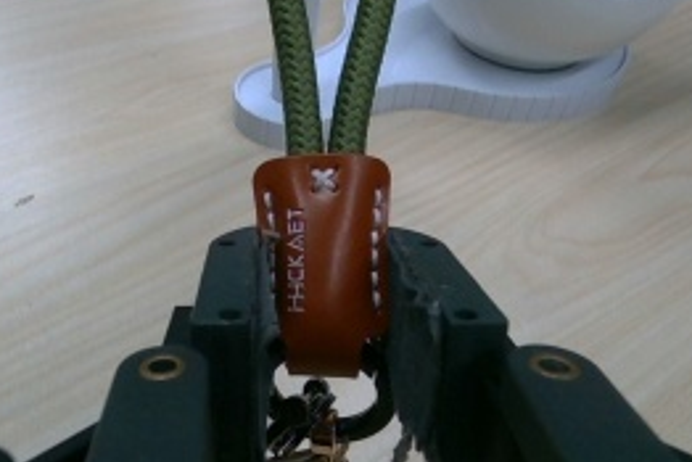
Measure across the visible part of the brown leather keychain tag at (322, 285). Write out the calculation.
True span: about 3.8 cm
Edges: (322, 154), (322, 373)
Span in pixels = 373 - 154 = 219 px
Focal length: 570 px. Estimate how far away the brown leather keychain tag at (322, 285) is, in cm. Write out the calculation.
Distance from the camera = focal length * true span / span in pixels = 570 * 3.8 / 219 = 9.9 cm
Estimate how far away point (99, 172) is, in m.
0.26
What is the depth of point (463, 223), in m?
0.25
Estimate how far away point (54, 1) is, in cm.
36.7
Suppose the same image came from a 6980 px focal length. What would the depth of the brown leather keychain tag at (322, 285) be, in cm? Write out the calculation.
Distance from the camera = focal length * true span / span in pixels = 6980 * 3.8 / 219 = 121.1 cm
